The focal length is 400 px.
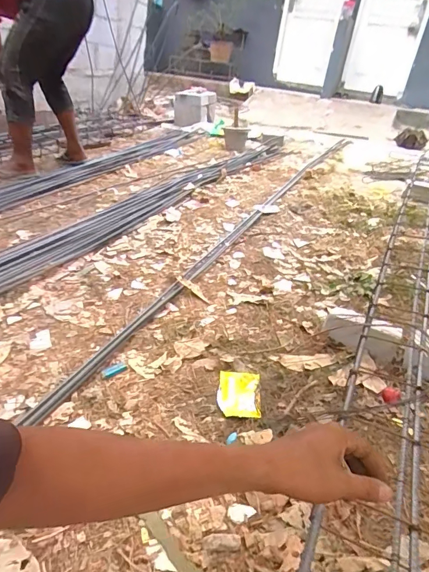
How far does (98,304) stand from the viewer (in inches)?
46.91

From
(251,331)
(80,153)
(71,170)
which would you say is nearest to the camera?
(251,331)

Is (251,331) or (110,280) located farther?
(110,280)

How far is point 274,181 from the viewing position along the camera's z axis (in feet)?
8.092

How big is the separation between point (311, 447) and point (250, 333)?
29.61 inches

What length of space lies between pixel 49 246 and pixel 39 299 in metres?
0.296

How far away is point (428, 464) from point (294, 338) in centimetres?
45.1

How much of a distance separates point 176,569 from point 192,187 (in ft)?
6.028

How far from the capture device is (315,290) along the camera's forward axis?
1.387m

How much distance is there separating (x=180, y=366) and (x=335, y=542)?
50.0 centimetres

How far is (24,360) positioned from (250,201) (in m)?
1.447

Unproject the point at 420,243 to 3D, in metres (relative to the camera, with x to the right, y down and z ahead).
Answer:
(0.875, -0.179, 1.711)

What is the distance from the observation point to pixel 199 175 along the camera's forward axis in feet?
7.625

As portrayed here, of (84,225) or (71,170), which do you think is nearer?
(84,225)

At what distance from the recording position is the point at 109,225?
1610 mm

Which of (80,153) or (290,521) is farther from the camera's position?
(80,153)

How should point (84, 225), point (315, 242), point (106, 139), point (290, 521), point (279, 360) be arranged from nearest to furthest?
point (290, 521) < point (279, 360) < point (84, 225) < point (315, 242) < point (106, 139)

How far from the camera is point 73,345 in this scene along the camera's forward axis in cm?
101.6

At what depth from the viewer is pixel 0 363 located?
0.916m

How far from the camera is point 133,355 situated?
1003mm

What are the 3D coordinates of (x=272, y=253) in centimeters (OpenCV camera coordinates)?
(23.3, -12.8, 161.3)

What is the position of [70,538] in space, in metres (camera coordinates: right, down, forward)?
(-0.227, 0.398, 0.600)

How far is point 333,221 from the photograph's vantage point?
76.20 inches
